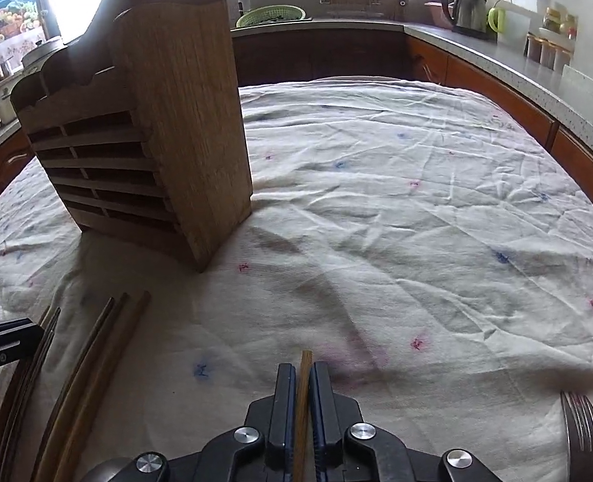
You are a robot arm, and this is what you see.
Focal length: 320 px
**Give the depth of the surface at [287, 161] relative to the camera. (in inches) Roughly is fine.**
10in.

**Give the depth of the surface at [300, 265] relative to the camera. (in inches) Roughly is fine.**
6in.

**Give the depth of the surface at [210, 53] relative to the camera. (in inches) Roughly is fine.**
5in.

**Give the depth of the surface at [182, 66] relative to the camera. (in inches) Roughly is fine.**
5in.

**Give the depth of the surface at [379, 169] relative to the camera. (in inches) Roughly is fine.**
9in.

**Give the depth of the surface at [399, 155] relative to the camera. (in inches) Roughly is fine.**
9in.

